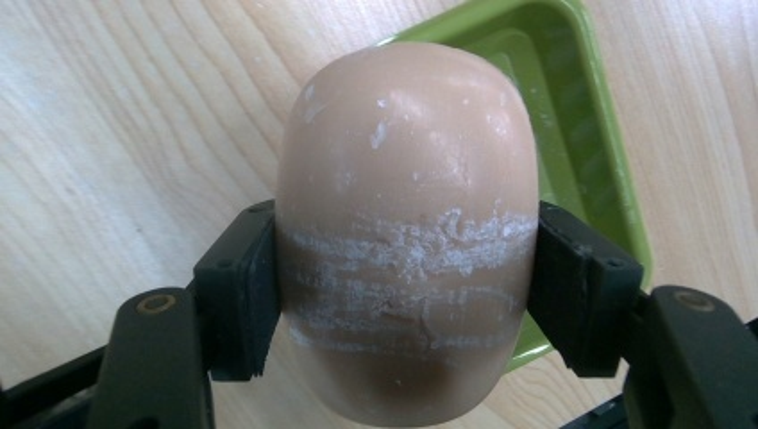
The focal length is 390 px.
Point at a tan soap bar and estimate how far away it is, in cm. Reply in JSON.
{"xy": [406, 222], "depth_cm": 7.3}
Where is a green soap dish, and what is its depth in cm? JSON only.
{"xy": [572, 108], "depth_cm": 14.1}
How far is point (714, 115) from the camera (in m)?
0.172
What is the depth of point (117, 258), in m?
0.156
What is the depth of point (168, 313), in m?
0.065
